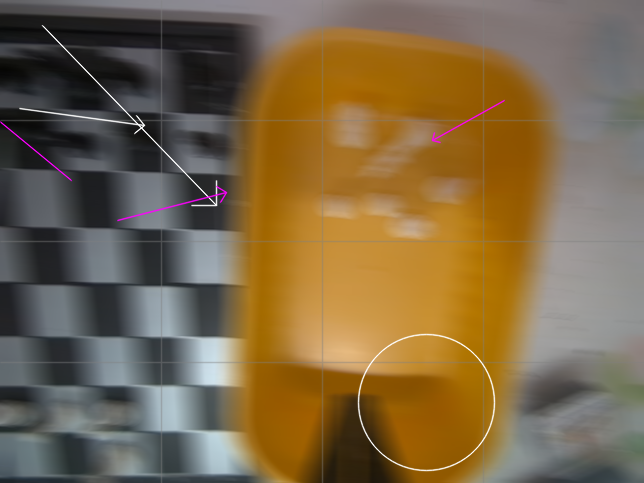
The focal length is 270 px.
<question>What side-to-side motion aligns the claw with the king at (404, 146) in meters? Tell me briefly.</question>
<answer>0.039 m to the right.</answer>
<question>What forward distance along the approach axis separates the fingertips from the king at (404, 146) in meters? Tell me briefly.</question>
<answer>About 0.138 m, forward only.</answer>
